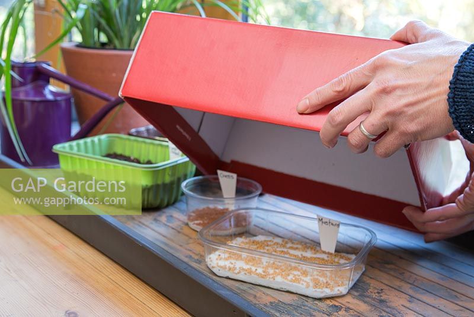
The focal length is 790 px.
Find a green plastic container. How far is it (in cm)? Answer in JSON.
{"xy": [119, 170], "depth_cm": 93.4}
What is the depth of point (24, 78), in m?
1.10
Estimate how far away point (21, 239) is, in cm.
89.7
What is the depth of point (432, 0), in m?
1.07
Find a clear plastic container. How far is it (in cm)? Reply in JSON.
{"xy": [284, 253], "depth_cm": 83.3}
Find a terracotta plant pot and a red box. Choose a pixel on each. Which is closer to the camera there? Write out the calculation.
Terracotta plant pot: pixel (101, 79), depth ≈ 111.6 cm
Red box: pixel (262, 119), depth ≈ 74.3 cm
Compare the depths: 74.3 < 111.6
Answer: red box
